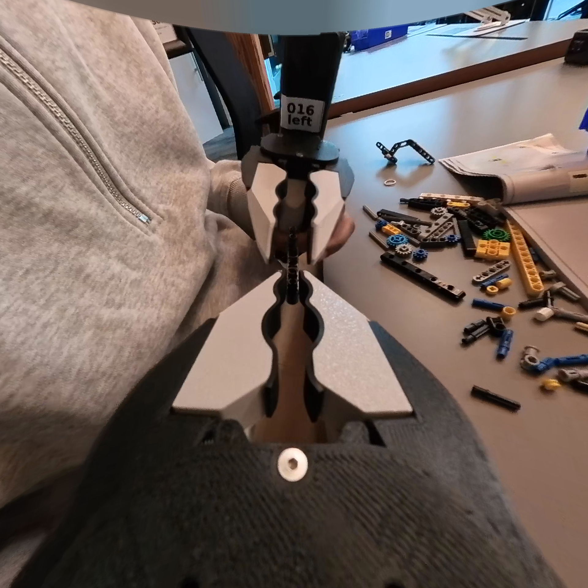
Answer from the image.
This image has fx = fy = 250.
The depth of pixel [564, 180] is 243 mm.
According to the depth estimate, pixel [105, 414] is 121 mm from the camera.
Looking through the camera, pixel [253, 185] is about 182 mm away.
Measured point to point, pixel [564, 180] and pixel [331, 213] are 257 mm apart.
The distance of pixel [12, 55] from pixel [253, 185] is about 128 mm.
